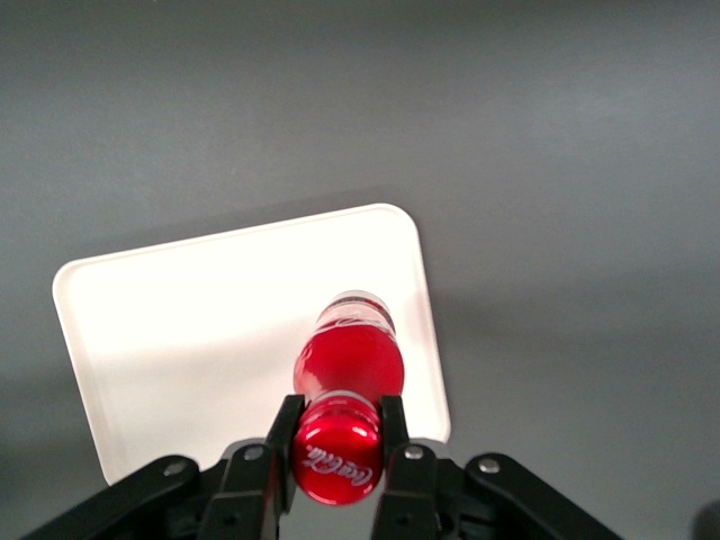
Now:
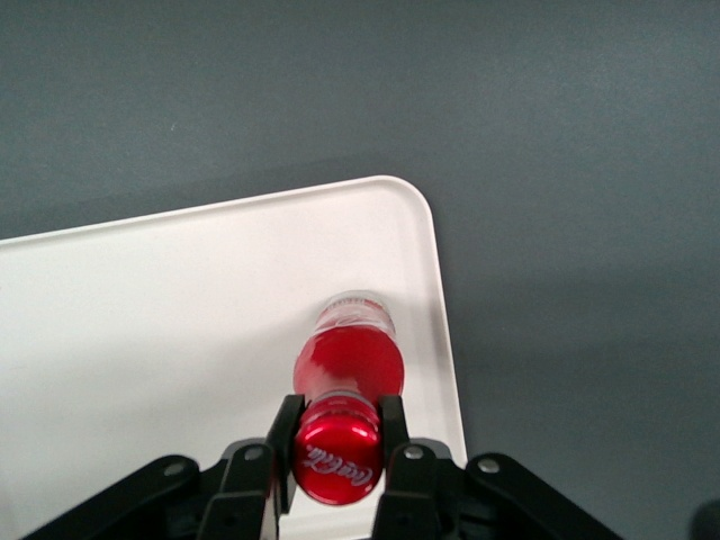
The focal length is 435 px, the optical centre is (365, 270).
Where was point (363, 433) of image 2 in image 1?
moved
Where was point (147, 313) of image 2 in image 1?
[214, 301]
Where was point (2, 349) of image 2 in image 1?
[119, 326]
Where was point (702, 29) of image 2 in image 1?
[591, 102]
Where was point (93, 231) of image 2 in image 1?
[178, 246]
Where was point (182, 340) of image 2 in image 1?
[238, 319]
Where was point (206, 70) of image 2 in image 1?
[253, 137]
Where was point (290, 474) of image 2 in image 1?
on the gripper
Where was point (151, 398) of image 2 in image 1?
[217, 359]
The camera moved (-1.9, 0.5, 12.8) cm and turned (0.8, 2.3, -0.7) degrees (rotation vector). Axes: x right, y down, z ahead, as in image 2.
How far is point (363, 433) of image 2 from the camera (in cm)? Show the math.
Match in image 1: it moved, so can't triangulate
Depth ≈ 11.9 cm
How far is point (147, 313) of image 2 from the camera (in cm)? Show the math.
Match in image 1: (214, 301)
Lens distortion: small
Without the rotation = (214, 301) rotated by (-0.8, -2.3, 0.7) degrees = (194, 306)
Disparity in x = 194 - 147 = 47 px
Pixels from centre = 194 - 365 = -171 px
Depth = (focal length · move right - pixels from centre · move ahead) / disparity = (435 · (-1.9) - (-171) · 12.8) / 47 = (-826.5 - (-2188.8)) / 47 = 1362.3 / 47 = 29.0 cm
